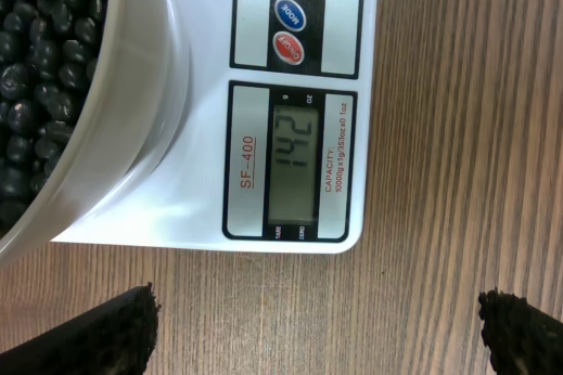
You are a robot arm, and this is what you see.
What's the planar correction from the current tool axis to the white bowl seen at [114, 128]?
a) right: 4.8 centimeters and up: 4.8 centimeters
b) left: 4.8 centimeters and down: 4.8 centimeters
c) left: 4.8 centimeters and up: 4.8 centimeters
d) right: 4.8 centimeters and down: 4.8 centimeters

c) left: 4.8 centimeters and up: 4.8 centimeters

For the scale seen at [254, 186], what's the left/right correction for the gripper?
a) left: 3.2 centimeters
b) right: 3.2 centimeters

a) left: 3.2 centimeters

Give the along-axis distance from the fingertip plane to the scale seen at [254, 186].
a) 46.7 centimeters
b) 12.7 centimeters
c) 6.6 centimeters
d) 24.3 centimeters

c) 6.6 centimeters

My hand camera: how far up or down to the scale seen at [254, 186] from my aim?

up: 0.4 centimeters

